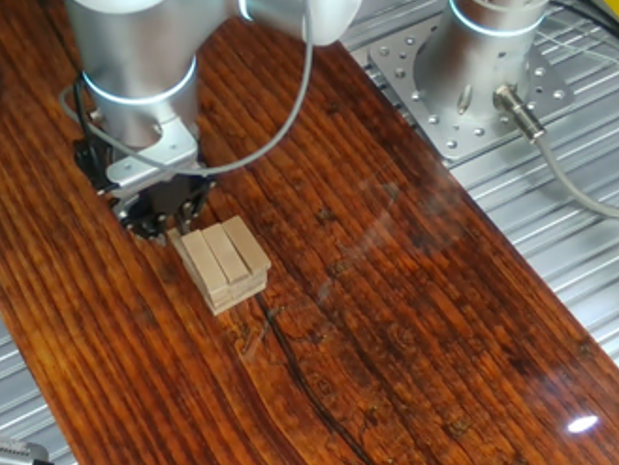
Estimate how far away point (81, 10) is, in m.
0.662
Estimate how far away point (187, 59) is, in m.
0.742
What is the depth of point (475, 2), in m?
1.055
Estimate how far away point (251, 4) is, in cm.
73.4
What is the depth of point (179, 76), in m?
0.745
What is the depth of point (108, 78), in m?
0.725
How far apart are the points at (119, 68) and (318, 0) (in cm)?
17.1
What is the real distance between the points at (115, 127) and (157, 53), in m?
0.111
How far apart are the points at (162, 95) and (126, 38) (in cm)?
8.5
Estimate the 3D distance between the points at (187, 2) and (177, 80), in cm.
7.9
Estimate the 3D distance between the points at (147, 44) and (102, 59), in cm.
4.3
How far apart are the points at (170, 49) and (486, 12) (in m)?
0.501
